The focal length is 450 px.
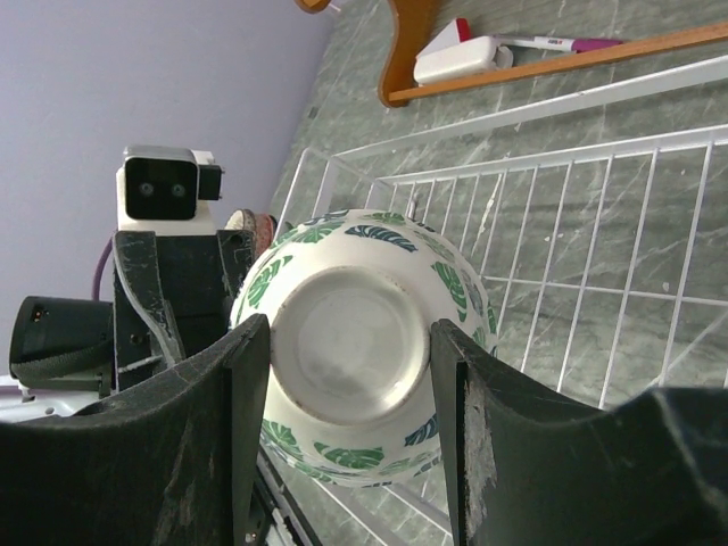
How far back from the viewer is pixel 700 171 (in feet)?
0.908

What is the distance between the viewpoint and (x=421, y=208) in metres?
0.478

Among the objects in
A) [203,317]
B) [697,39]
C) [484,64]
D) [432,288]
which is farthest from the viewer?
[484,64]

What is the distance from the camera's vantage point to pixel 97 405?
0.252ft

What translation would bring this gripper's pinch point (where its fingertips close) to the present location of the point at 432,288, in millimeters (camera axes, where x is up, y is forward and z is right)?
(10, 11, 25)

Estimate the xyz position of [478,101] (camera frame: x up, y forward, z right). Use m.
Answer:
(0.171, 0.453, 0.107)

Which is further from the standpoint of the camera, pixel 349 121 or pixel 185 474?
pixel 349 121

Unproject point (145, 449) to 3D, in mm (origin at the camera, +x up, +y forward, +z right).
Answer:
(-27, 65, -34)

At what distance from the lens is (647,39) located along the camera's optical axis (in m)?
0.294

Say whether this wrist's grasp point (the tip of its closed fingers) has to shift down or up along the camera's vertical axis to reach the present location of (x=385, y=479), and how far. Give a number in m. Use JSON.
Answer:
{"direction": "down", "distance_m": 0.062}

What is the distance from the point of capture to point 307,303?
15.2cm

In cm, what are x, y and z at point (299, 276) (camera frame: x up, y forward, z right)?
(-0.3, 15.9, -2.6)

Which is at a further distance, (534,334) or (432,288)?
(534,334)

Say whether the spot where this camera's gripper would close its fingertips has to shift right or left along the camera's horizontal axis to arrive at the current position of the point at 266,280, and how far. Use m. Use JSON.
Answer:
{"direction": "left", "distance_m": 0.036}

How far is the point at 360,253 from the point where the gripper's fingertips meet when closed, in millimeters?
26

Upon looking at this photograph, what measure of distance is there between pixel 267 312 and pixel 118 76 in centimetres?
69.9

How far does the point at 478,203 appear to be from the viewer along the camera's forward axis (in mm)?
417

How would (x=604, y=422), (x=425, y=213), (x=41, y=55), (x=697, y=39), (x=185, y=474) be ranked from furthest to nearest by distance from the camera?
(x=41, y=55) > (x=425, y=213) > (x=697, y=39) > (x=185, y=474) > (x=604, y=422)

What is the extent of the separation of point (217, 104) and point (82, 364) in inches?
24.22

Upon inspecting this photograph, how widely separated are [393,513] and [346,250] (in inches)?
12.90

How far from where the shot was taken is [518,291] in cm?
35.8

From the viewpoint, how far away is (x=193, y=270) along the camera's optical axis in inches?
10.12

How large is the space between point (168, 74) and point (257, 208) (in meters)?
0.261

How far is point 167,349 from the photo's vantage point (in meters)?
0.214

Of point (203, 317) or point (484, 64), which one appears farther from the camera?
point (484, 64)

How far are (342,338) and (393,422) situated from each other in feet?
0.115

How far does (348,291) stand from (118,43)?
726 mm
